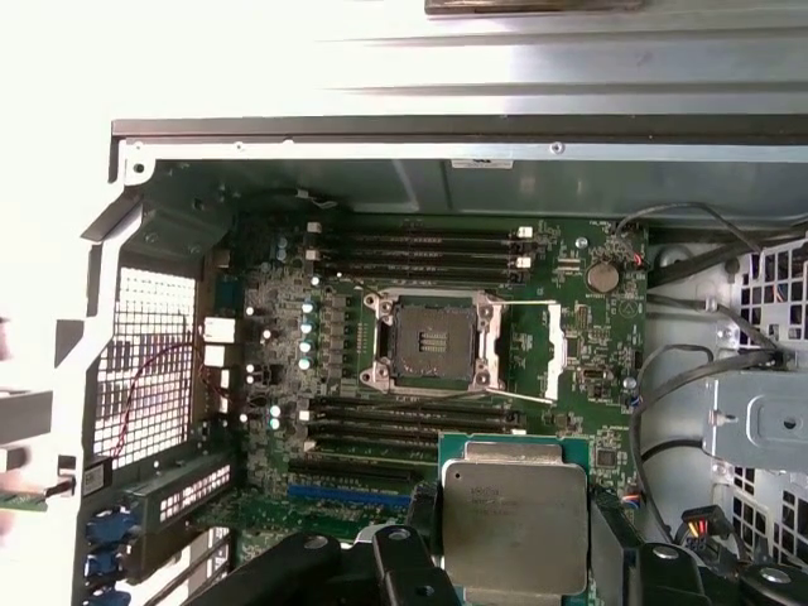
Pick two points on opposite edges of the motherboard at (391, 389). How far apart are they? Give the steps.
Real span ≈ 28.0 cm
Edge pixels: (238, 384), (633, 397)
Span in the image = sqrt((633 - 238)^2 + (397 - 384)^2) = 395 px
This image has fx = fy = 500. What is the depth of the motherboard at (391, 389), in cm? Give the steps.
Depth = focal length * real span / span in the image = 500 * 28.0 / 395 = 35.4 cm
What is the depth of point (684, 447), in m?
0.339
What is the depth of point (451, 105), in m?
0.371
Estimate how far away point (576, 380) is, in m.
0.342
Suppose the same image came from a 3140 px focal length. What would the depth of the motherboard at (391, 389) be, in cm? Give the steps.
Depth = focal length * real span / span in the image = 3140 * 28.0 / 395 = 222.6 cm
